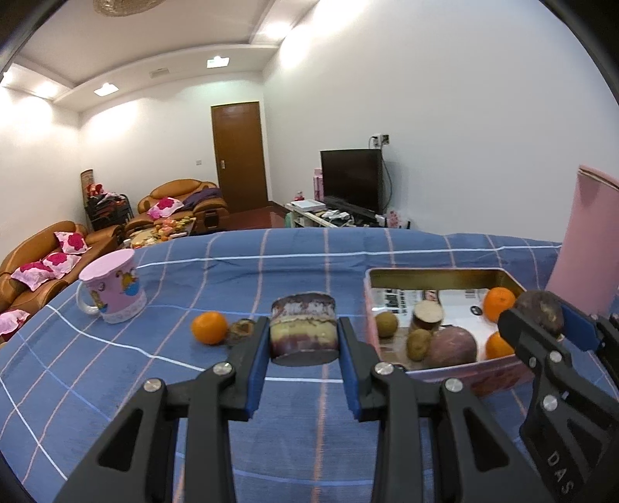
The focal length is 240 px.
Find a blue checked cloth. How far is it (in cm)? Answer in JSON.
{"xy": [154, 372], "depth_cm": 18.7}
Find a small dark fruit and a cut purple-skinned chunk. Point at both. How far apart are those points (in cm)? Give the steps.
Small dark fruit: at (241, 329), depth ≈ 22.3 cm
Cut purple-skinned chunk: at (303, 329), depth ≈ 9.8 cm
Difference in the image plane ≈ 7.0 cm
Depth difference = 22.3 − 9.8 = 12.5 cm
Straight-line distance = √(difference in the image plane² + depth difference²) = √(7.0² + 12.5²) = 14.3 cm
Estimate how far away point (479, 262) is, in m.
0.272
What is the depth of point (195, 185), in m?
3.390
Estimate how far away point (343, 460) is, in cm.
11.7
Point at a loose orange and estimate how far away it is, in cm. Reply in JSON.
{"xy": [209, 327], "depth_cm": 22.1}
